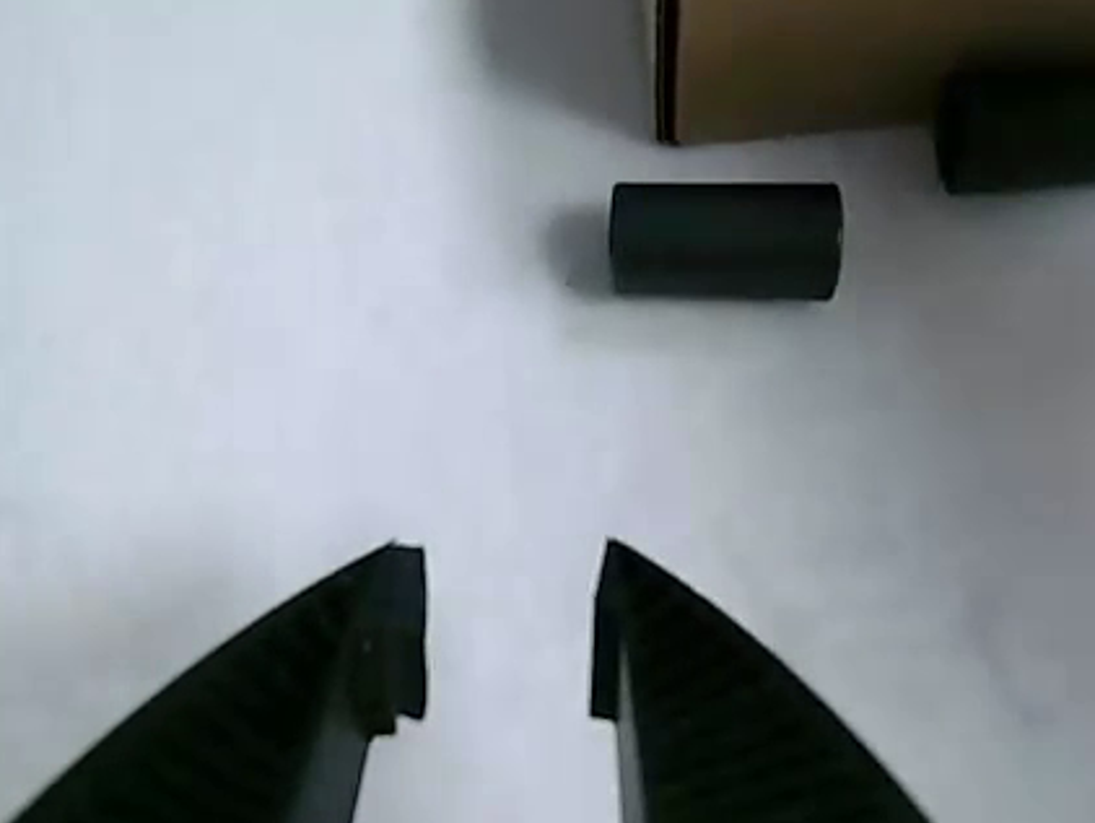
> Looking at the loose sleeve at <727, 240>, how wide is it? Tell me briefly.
Around 1.8 cm, I'd say.
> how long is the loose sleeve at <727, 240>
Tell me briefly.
3.5 cm, roughly.
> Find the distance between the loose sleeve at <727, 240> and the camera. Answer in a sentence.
The loose sleeve at <727, 240> sits about 17.9 cm away.
